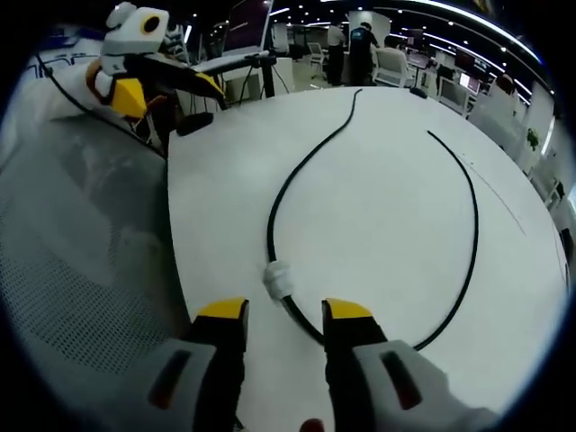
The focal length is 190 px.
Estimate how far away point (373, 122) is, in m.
0.364
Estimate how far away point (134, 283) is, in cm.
14.0
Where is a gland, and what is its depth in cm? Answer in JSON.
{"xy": [280, 278], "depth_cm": 15.4}
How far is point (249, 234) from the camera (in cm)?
20.2
